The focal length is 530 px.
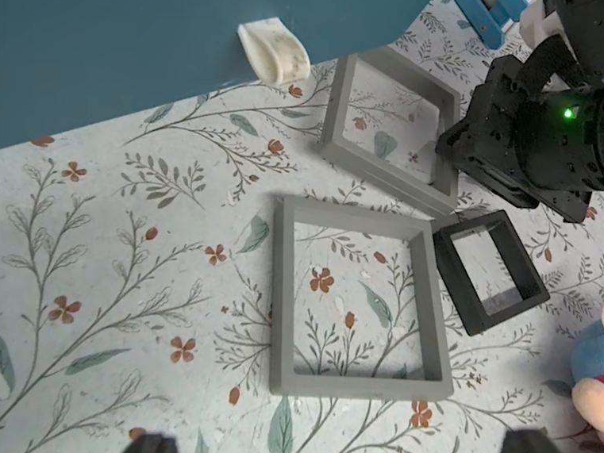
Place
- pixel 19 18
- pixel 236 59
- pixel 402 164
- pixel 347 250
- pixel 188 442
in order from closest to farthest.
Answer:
pixel 19 18 < pixel 236 59 < pixel 188 442 < pixel 347 250 < pixel 402 164

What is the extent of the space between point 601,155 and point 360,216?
147mm

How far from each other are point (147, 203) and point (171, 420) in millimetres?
112

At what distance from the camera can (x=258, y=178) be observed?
1.159ft

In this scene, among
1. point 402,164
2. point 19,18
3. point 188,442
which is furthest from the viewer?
point 402,164

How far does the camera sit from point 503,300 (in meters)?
0.384

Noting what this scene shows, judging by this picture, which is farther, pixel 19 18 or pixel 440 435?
pixel 440 435

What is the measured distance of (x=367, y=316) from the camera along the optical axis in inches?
13.44

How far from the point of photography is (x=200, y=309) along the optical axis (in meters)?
0.308

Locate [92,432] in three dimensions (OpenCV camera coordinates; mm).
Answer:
(-95, 87, 270)

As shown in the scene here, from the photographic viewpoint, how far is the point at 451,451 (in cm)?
32.6

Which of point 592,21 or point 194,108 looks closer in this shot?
point 592,21

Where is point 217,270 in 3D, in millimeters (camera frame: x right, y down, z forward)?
(-48, 22, 320)

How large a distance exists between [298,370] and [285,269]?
53mm

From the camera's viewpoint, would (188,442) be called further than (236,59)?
Yes

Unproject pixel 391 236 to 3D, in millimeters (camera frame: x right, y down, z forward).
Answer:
(62, 5, 367)

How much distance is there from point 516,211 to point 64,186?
326 millimetres

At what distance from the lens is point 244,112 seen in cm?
36.9

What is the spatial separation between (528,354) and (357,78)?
0.761 ft

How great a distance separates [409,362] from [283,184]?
0.438ft

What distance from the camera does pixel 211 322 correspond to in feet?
1.009

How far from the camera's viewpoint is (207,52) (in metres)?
0.166

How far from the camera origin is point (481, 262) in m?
0.391
